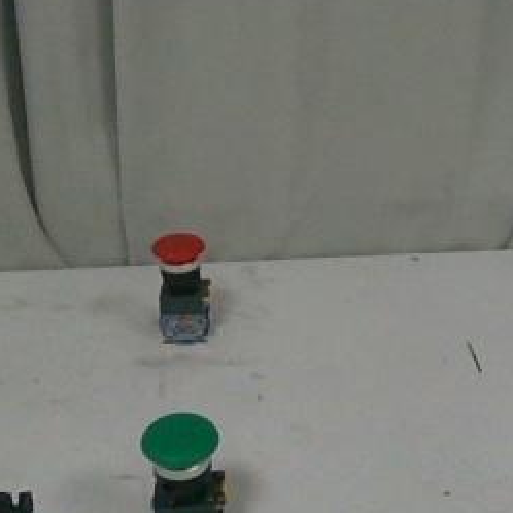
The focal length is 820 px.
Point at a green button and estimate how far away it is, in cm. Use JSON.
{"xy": [178, 441], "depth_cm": 39.5}
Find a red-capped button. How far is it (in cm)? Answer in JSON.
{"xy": [178, 250], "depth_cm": 57.5}
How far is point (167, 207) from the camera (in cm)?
67.4
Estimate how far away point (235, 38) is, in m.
0.59
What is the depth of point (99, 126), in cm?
62.5
